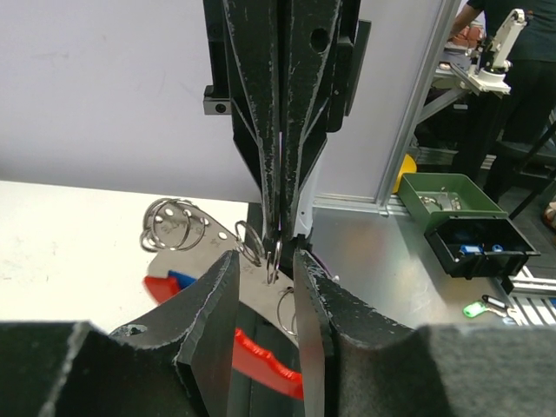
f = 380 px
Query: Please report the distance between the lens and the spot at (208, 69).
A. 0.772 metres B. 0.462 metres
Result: A
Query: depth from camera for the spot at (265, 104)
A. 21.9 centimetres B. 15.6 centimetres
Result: B
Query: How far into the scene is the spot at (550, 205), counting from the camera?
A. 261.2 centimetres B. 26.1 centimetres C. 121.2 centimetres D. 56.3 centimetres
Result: A
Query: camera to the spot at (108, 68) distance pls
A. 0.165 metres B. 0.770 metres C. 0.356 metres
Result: B
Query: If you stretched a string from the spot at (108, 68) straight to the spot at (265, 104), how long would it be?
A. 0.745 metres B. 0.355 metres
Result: A
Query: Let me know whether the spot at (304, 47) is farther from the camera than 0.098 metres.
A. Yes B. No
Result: A
